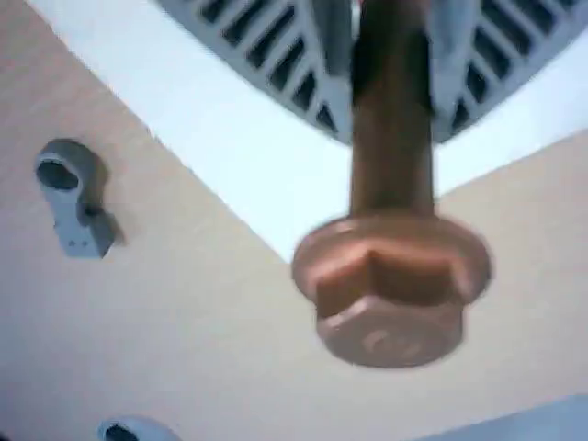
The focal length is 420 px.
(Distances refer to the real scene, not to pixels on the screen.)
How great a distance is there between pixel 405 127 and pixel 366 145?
1.4cm

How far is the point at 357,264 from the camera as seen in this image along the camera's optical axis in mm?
109

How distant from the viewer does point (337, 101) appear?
0.134 metres

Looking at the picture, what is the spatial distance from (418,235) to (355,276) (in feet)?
0.065

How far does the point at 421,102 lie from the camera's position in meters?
0.137

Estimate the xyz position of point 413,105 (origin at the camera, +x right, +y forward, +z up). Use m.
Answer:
(0.042, 0.135, 0.035)

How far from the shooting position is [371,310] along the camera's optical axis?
3.97 inches

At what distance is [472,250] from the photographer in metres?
0.113

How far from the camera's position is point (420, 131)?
131 mm

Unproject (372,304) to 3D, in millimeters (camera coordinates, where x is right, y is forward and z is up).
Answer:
(21, 100, -21)

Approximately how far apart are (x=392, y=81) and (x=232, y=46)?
55 mm

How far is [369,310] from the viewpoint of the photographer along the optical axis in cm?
10.1

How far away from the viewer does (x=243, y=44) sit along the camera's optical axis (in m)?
0.114

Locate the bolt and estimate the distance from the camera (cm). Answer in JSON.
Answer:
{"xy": [390, 165], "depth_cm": 12.1}
